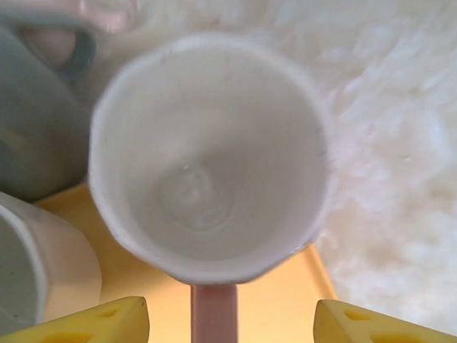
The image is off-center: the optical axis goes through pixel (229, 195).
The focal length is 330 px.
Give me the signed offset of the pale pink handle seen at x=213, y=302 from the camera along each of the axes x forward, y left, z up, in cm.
(11.0, 0.5, -3.6)
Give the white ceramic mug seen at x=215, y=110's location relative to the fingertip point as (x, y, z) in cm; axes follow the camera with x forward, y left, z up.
(4.8, 0.7, 7.1)
